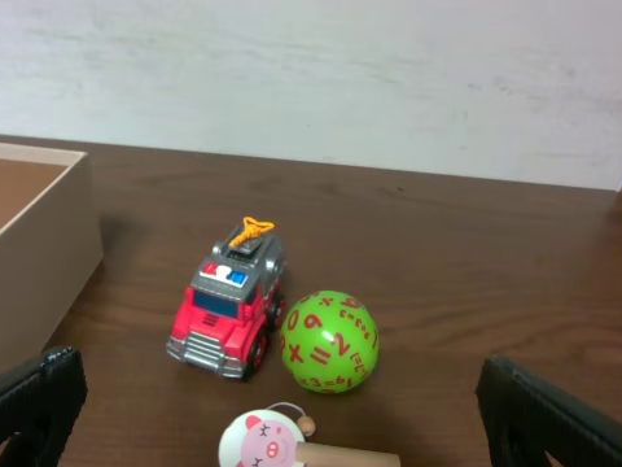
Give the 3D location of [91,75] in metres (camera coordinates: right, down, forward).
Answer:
(-0.288, -0.207, 0.527)

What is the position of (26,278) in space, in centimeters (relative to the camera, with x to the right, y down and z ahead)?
(-17.8, 2.8, 24.9)

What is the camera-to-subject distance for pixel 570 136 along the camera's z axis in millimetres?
609

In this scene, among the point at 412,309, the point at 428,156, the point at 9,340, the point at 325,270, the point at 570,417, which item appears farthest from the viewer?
the point at 428,156

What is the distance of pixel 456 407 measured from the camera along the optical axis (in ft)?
0.951

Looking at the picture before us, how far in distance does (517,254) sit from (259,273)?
0.320 m

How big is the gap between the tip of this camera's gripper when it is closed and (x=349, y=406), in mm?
201

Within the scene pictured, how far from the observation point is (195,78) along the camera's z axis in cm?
53.8

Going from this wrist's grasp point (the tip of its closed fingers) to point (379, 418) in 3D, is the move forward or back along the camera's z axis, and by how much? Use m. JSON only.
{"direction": "forward", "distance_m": 0.178}

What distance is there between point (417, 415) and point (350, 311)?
3.37 inches

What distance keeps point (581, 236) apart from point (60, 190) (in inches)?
21.78

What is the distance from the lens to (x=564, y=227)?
53.8cm

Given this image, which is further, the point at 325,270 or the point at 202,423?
the point at 325,270

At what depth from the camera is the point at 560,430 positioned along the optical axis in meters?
0.072

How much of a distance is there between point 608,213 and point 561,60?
0.212 metres

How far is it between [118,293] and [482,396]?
1.003ft

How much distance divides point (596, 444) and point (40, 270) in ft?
0.972

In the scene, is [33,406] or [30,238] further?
[30,238]

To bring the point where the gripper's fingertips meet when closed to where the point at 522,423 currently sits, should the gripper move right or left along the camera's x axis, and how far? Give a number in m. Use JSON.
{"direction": "right", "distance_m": 0.048}

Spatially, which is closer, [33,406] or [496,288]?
[33,406]

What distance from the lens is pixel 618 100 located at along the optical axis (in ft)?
1.914

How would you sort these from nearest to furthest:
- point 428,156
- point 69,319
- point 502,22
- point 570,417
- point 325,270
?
1. point 570,417
2. point 69,319
3. point 325,270
4. point 502,22
5. point 428,156

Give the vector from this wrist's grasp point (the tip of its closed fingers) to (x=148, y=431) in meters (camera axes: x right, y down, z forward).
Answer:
(-0.088, 0.082, 0.146)

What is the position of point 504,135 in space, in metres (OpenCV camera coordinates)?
(0.266, -0.136, 0.602)

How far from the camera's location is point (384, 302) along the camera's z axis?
1.215 feet

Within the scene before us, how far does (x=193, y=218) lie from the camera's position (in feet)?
1.453

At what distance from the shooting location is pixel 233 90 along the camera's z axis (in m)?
0.549
